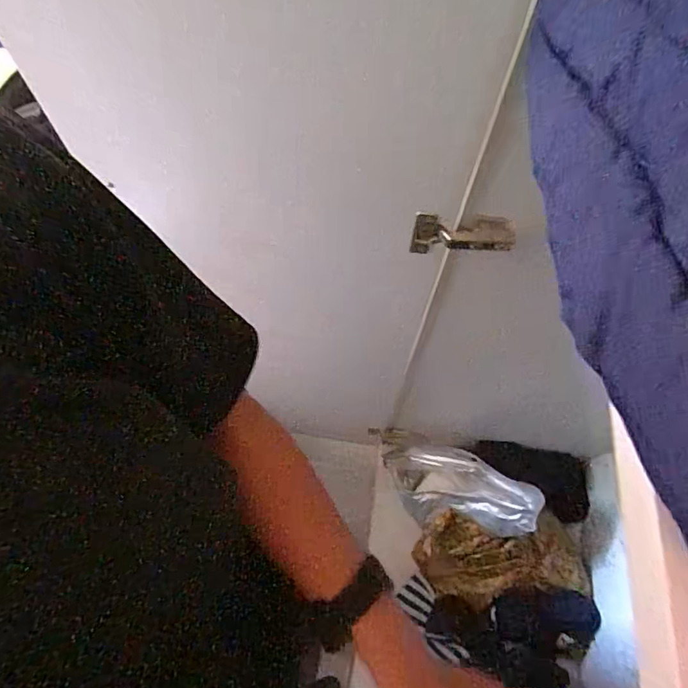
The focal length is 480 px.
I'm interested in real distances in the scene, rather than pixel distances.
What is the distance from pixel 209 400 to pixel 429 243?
272 mm

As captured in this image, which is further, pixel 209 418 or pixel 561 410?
pixel 561 410

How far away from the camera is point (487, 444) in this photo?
112.1cm

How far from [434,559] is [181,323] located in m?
0.924

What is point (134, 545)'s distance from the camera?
0.336 m

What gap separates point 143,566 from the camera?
33.5 cm

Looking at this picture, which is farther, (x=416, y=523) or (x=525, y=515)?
(x=416, y=523)

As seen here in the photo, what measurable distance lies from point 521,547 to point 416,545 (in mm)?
220

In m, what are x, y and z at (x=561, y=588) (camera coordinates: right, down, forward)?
(0.452, 0.504, 1.004)

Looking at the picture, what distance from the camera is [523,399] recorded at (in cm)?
100.1

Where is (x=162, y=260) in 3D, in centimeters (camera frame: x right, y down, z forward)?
(-10.8, -5.1, 29.0)

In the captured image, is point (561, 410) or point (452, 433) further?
point (452, 433)

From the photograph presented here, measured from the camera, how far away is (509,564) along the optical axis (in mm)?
995

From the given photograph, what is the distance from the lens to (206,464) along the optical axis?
0.352 metres

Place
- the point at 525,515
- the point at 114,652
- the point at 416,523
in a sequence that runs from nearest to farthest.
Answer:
the point at 114,652 < the point at 525,515 < the point at 416,523

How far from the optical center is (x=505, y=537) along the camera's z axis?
3.327ft

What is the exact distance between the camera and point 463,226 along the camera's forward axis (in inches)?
18.44

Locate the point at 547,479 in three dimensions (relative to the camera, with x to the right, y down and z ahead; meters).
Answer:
(0.467, 0.308, 1.098)

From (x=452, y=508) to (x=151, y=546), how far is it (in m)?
0.824

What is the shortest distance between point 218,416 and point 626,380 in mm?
285

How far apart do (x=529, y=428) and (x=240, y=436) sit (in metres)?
0.845

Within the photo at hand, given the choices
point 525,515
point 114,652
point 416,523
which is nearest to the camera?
point 114,652

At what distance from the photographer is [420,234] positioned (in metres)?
0.475
